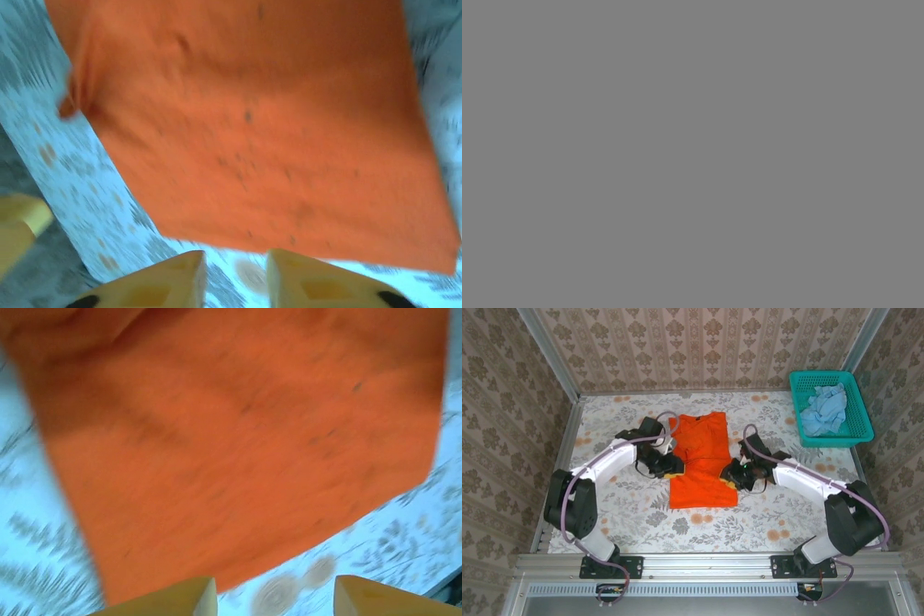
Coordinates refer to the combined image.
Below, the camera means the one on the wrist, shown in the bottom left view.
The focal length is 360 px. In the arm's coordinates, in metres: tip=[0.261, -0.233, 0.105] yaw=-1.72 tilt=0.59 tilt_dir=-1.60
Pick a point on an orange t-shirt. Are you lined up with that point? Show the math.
Orange t-shirt: at (248, 405)
Spot straight below the gripper: (171, 481)
Offset right in the picture ≈ 0.041 m
Offset up in the picture ≈ 0.027 m
Picture right, in the arm's axes = (cos(yaw), sin(yaw)) = (cos(-1.72), sin(-1.72)) = (-0.149, -0.989)
Picture up, in the arm's axes = (-sin(yaw), cos(yaw)) = (0.989, -0.149)
Move = offset right · picture right + offset up · picture up = 0.041 · (-0.149, -0.989) + 0.027 · (0.989, -0.149) = (0.021, -0.045) m
New position = tip + move = (0.261, -0.233) + (0.021, -0.045) = (0.282, -0.278) m
Distance to move = √(0.021² + (-0.045)²) = 0.050 m
Lined up (within 0.02 m)? 0.050 ≥ 0.02, so no
